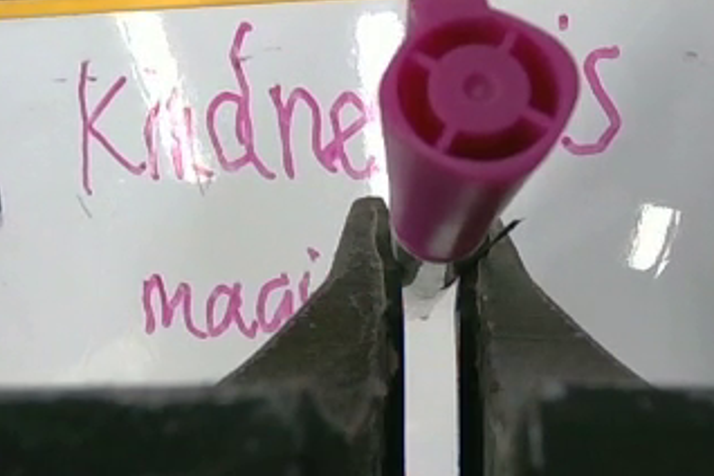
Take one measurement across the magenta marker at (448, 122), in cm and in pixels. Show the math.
True span: about 1.3 cm
Endpoints: (384, 77), (526, 176)
Apparent span = sqrt((526 - 384)^2 + (176 - 77)^2) = 173 px
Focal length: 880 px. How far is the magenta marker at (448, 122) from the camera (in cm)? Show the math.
Distance = focal length * true span / apparent span = 880 * 1.3 / 173 = 6.6 cm
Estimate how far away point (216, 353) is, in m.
0.26
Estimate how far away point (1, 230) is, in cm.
28.0
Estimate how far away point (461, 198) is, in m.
0.07
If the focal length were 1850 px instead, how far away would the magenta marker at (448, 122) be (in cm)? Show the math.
Distance = focal length * true span / apparent span = 1850 * 1.3 / 173 = 13.9 cm
